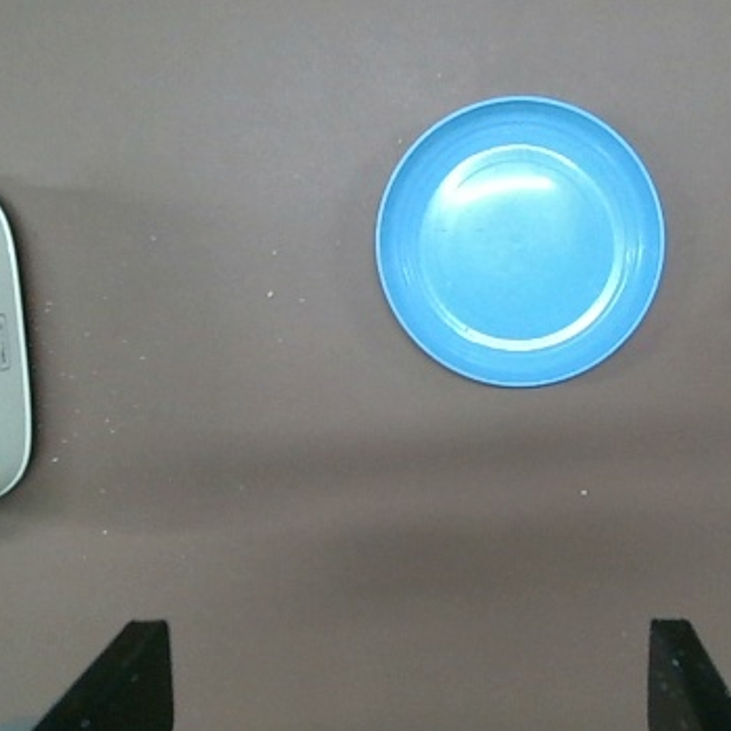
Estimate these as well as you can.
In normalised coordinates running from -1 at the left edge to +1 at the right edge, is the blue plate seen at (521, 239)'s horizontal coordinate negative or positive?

positive

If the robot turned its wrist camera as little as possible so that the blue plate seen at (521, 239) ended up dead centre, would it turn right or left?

right

